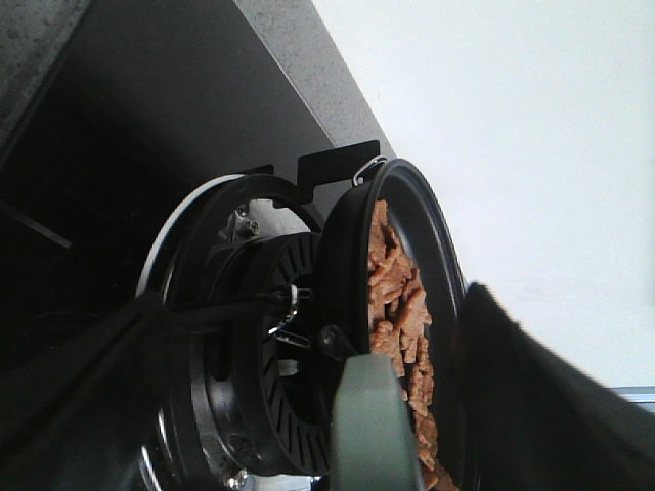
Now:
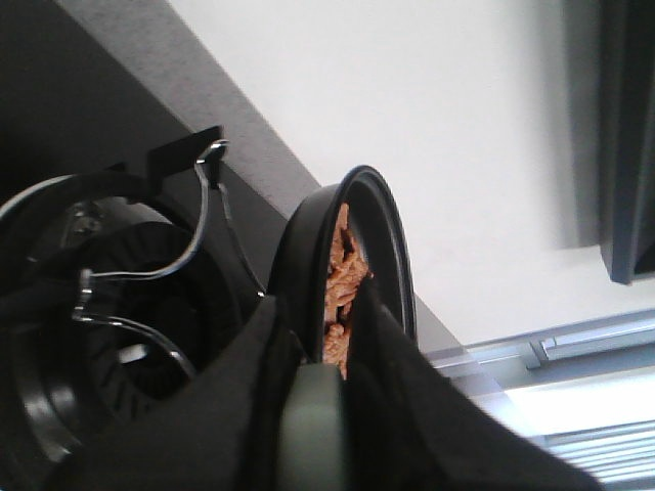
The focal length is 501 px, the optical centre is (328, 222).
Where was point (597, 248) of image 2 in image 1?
out of view
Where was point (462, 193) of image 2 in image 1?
[570, 230]
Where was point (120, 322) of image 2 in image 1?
[282, 335]
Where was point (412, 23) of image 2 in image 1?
[566, 48]
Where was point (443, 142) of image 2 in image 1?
[565, 175]
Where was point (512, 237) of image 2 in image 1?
[612, 282]
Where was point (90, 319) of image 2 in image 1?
[272, 332]
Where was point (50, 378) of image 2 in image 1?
[219, 386]
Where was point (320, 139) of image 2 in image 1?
[434, 157]
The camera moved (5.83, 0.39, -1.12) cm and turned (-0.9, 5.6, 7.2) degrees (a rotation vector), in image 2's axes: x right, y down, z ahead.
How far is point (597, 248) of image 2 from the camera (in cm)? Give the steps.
In image 1: out of view, so can't triangulate
Depth: about 81.0 cm
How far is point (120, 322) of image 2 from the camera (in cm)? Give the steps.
In image 1: (282, 335)
Lens distortion: small
With the camera's turn undone = (282, 335) rotated by (0.9, -5.6, -7.2) degrees = (247, 336)
Parallax in x = 247 - 120 = 127 px
Pixels from centre = 247 - 328 = -81 px
Depth = (focal length * move right - pixels from centre * move ahead) / parallax = (501 * 5.83 - (-81) * (-1.12)) / 127 = (2920.83 - 90.72) / 127 = 2830.11 / 127 = 22.3 cm
